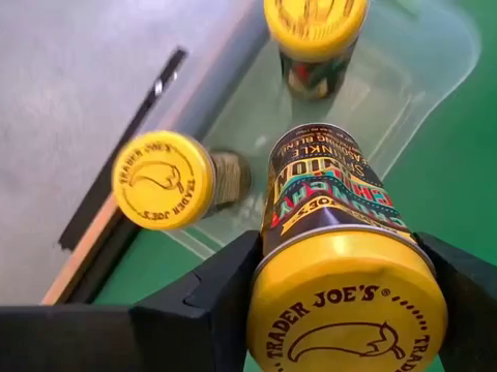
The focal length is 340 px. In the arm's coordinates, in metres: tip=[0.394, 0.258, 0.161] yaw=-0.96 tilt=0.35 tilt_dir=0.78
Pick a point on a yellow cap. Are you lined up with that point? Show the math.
Yellow cap: pixel (163, 177)
Spot straight below the gripper: (327, 247)
Offset right in the image ≈ -0.076 m
Offset up in the image ≈ 0.024 m
Image right, in the arm's axes = (cos(yaw), sin(yaw)) = (cos(-0.96), sin(-0.96)) = (0.574, -0.819)
Image up, in the arm's axes = (-sin(yaw), cos(yaw)) = (0.819, 0.574)
Move = offset right × image right + offset up × image up = -0.076 × (0.574, -0.819) + 0.024 × (0.819, 0.574) = (-0.024, 0.076) m
Goal = tip + move = (0.394, 0.258) + (-0.024, 0.076) = (0.370, 0.334) m
Length of the move = √((-0.024)² + 0.076²) = 0.080 m
Lined up (within 0.02 m)? 0.080 ≥ 0.02, so no
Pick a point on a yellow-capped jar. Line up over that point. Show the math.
Yellow-capped jar: pixel (315, 26)
Spot straight below the gripper: (327, 247)
Offset right in the image ≈ -0.005 m
Offset up in the image ≈ 0.092 m
Image right, in the arm's axes = (cos(yaw), sin(yaw)) = (cos(-0.96), sin(-0.96)) = (0.574, -0.819)
Image up, in the arm's axes = (-sin(yaw), cos(yaw)) = (0.819, 0.574)
Move = offset right × image right + offset up × image up = -0.005 × (0.574, -0.819) + 0.092 × (0.819, 0.574) = (0.072, 0.057) m
Goal = tip + move = (0.394, 0.258) + (0.072, 0.057) = (0.466, 0.315) m
Length of the move = √(0.072² + 0.057²) = 0.092 m
Lined up before the move (within 0.02 m)? 0.092 ≥ 0.02, so no
